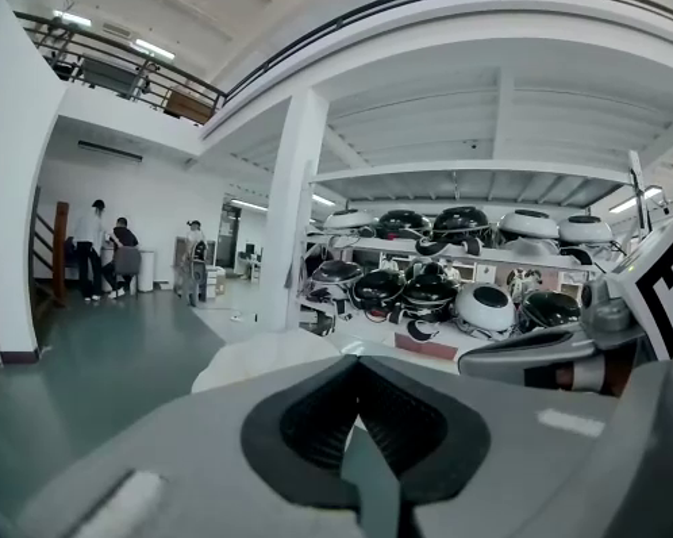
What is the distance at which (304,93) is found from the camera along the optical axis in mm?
1273

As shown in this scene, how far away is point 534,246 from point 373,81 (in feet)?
4.79

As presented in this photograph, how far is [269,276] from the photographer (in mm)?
1402

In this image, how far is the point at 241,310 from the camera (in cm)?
367.5

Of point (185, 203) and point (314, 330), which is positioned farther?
point (185, 203)

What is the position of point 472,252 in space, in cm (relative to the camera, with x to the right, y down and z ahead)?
(53.7, -6.4, 70.8)

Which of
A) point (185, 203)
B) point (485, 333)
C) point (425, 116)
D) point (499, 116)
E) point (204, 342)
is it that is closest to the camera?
point (485, 333)

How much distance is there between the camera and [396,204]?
1.56 metres

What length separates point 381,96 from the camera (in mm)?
1505

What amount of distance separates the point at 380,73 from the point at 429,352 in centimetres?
214.3

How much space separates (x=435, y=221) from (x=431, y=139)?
1.72m

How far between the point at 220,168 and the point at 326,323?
3755mm

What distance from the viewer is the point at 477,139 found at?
174.9 cm

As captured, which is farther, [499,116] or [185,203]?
[185,203]

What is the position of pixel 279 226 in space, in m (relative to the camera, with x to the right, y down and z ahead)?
(-0.392, -0.287, 1.353)

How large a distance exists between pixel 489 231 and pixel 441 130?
5.444 ft

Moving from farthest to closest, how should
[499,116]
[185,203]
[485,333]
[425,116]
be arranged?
1. [185,203]
2. [425,116]
3. [499,116]
4. [485,333]

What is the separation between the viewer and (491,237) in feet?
2.86

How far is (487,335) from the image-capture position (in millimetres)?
786

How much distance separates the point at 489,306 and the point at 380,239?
0.63 m

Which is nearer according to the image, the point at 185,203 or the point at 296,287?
the point at 296,287

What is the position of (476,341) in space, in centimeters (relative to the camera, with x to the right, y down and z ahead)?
(63.0, 33.9, 78.7)

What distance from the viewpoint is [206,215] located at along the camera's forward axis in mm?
3931
